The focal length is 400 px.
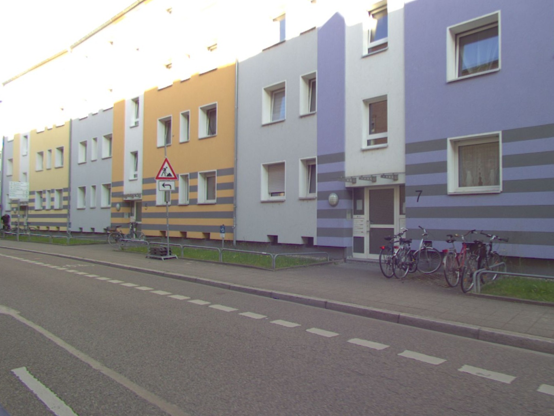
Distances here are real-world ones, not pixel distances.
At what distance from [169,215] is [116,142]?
21.9 ft

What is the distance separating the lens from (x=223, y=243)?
15.6 m

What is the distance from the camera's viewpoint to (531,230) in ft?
27.3

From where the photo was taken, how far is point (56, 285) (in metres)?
9.56

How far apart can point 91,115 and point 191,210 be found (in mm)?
11801

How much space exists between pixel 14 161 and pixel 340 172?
31395 mm

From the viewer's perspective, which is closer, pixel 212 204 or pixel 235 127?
pixel 235 127

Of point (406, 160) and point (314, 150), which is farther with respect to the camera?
point (314, 150)

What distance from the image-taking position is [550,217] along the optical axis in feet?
26.4

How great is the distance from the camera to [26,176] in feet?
108

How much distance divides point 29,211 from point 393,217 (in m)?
29.6

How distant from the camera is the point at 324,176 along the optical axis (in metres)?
12.6

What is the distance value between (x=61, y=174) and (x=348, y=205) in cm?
2307

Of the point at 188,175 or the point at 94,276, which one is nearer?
the point at 94,276

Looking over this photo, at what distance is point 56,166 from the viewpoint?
29.0m

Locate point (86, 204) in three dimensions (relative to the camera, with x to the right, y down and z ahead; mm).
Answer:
(-11513, -234, 25510)

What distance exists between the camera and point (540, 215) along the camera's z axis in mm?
8188

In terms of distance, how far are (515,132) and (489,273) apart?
3278 millimetres

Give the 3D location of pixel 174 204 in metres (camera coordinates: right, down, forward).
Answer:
(-4.69, -0.15, 19.01)

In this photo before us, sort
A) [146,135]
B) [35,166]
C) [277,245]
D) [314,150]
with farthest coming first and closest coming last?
[35,166] → [146,135] → [277,245] → [314,150]

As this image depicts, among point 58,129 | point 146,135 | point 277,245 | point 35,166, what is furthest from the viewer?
point 35,166

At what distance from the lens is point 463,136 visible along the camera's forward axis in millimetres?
9434

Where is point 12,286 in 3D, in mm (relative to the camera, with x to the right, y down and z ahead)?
(-5605, 1627, 9079)
